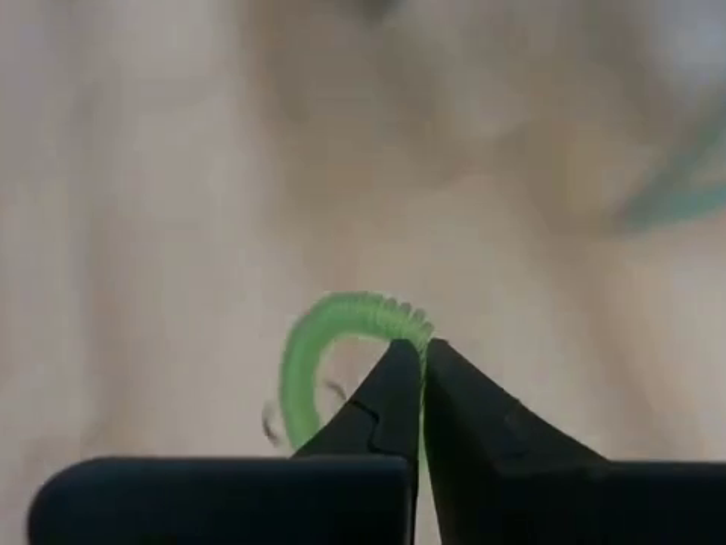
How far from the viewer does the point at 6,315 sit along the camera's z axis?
10.30 inches

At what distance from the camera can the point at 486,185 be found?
282 mm

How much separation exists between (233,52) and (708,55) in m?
0.309

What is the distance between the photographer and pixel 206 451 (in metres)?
0.238

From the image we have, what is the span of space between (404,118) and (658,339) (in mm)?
189

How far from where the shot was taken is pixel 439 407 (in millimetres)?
81

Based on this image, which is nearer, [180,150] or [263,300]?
[263,300]

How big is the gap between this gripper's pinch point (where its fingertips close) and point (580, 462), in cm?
5.3

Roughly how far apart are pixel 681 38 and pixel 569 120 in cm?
10.6

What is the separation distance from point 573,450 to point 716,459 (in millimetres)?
235

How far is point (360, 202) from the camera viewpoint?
280 millimetres

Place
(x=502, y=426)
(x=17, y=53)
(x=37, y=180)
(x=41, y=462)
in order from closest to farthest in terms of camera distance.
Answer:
(x=502, y=426)
(x=41, y=462)
(x=37, y=180)
(x=17, y=53)

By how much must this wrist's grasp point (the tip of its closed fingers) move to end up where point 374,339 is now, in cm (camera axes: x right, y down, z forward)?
(-0.8, 1.5, 14.6)

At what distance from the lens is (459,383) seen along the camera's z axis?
0.266 ft

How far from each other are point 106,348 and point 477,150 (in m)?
0.232

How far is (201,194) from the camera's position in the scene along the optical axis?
0.929 ft

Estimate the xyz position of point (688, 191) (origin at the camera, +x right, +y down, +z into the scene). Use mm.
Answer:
(191, -47, 278)

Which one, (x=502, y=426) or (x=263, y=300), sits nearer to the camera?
(x=502, y=426)

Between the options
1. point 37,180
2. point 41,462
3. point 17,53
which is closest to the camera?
point 41,462

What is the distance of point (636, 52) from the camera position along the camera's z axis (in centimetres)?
31.3

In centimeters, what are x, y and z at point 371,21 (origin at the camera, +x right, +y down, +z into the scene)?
(0.6, -16.5, 32.3)

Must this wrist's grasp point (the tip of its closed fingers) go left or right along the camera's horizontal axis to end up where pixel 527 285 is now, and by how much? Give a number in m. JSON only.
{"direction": "right", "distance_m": 0.075}

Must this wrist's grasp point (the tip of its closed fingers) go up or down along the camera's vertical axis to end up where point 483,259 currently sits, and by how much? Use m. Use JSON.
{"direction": "up", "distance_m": 0.027}

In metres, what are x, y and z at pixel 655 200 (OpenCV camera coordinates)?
(0.170, -0.042, 0.277)

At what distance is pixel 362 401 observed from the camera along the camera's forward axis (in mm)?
74

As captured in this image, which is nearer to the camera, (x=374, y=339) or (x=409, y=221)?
(x=374, y=339)

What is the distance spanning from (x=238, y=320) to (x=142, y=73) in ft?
0.574
